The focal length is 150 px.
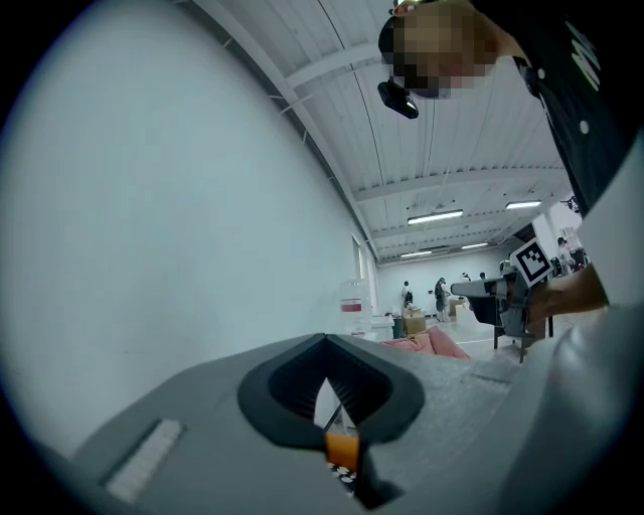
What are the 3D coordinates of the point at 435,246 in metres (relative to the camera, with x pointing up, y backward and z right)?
(0.344, -3.777, 3.245)

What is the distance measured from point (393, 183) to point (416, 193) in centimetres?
59.2

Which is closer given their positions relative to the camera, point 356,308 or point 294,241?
point 294,241

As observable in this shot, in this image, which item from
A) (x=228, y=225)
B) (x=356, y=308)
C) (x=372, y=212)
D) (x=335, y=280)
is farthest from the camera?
(x=372, y=212)

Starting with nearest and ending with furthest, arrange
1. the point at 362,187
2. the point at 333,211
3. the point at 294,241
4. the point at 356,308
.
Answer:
the point at 294,241, the point at 356,308, the point at 333,211, the point at 362,187

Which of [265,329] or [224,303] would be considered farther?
[265,329]

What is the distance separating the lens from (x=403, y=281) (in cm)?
432.4

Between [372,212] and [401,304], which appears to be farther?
[401,304]

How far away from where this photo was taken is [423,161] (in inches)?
65.10

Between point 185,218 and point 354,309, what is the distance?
3.714ft

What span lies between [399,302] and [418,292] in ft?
2.148

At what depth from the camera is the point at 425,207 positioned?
107.26 inches

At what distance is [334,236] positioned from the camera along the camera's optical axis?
1724 millimetres

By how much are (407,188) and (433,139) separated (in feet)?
2.667

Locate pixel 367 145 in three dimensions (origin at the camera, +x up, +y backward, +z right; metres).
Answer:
(1.364, -1.531, 0.544)

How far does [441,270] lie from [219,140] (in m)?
5.418

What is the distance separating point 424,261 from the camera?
4.138 metres

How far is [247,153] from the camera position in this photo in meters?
0.653

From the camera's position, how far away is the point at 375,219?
3.275 m

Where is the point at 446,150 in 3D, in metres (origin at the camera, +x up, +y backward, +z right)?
(1.430, -1.403, 1.628)

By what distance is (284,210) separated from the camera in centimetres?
90.3

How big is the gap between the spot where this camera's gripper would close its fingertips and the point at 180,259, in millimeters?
505

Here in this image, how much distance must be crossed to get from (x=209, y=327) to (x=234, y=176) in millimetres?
622

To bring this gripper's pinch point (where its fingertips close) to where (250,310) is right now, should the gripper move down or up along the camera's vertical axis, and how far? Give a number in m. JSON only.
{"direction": "down", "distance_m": 0.156}

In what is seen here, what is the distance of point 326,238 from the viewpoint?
1478mm

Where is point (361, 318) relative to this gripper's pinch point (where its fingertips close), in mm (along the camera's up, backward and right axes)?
(-402, -985, 293)

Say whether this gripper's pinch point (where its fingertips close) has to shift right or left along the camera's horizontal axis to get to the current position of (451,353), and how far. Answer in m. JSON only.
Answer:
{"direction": "right", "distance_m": 0.907}
